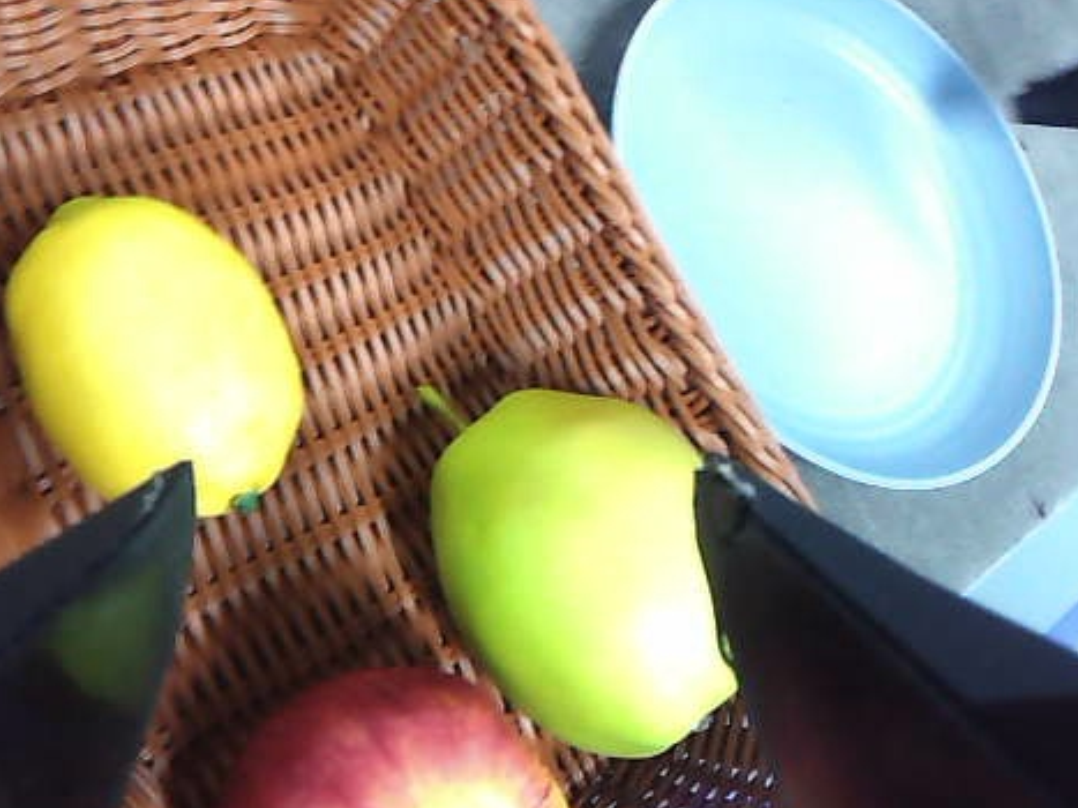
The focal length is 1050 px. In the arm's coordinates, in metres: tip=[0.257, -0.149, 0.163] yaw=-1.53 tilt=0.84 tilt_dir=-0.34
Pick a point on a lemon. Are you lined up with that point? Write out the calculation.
Lemon: pixel (151, 352)
Going straight down, the gripper lands at: (220, 610)
Gap right in the picture ≈ -0.029 m
Gap up in the picture ≈ 0.045 m
Picture right, in the arm's axes = (cos(yaw), sin(yaw)) = (cos(-1.53), sin(-1.53)) = (0.041, -0.999)
Picture up, in the arm's axes = (-sin(yaw), cos(yaw)) = (0.999, 0.041)
Move = gap right * picture right + gap up * picture up = -0.029 * (0.041, -0.999) + 0.045 * (0.999, 0.041) = (0.044, 0.031) m
Goal = tip + move = (0.257, -0.149) + (0.044, 0.031) = (0.301, -0.118) m
Distance to move = sqrt(0.044^2 + 0.031^2) = 0.054 m
Lined up (within 0.02 m)? 0.054 >= 0.02, so no
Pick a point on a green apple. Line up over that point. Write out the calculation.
Green apple: pixel (575, 569)
Going straight down, the gripper lands at: (220, 610)
Gap right in the picture ≈ 0.066 m
Gap up in the picture ≈ 0.005 m
Picture right, in the arm's axes = (cos(yaw), sin(yaw)) = (cos(-1.53), sin(-1.53)) = (0.041, -0.999)
Picture up, in the arm's axes = (-sin(yaw), cos(yaw)) = (0.999, 0.041)
Move = gap right * picture right + gap up * picture up = 0.066 * (0.041, -0.999) + 0.005 * (0.999, 0.041) = (0.008, -0.066) m
Goal = tip + move = (0.257, -0.149) + (0.008, -0.066) = (0.265, -0.215) m
Distance to move = sqrt(0.008^2 + (-0.066)^2) = 0.066 m
Already lined up (within 0.02 m)? 0.066 >= 0.02, so no
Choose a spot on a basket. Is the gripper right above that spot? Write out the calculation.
Basket: pixel (388, 28)
Going straight down, the gripper lands at: (220, 610)
Gap right in the picture ≈ 0.032 m
Gap up in the picture ≈ 0.165 m
Picture right, in the arm's axes = (cos(yaw), sin(yaw)) = (cos(-1.53), sin(-1.53)) = (0.041, -0.999)
Picture up, in the arm's axes = (-sin(yaw), cos(yaw)) = (0.999, 0.041)
Move = gap right * picture right + gap up * picture up = 0.032 * (0.041, -0.999) + 0.165 * (0.999, 0.041) = (0.166, -0.025) m
Goal = tip + move = (0.257, -0.149) + (0.166, -0.025) = (0.423, -0.174) m
Distance to move = sqrt(0.166^2 + (-0.025)^2) = 0.168 m
Lined up (within 0.02 m)? 0.168 >= 0.02, so no
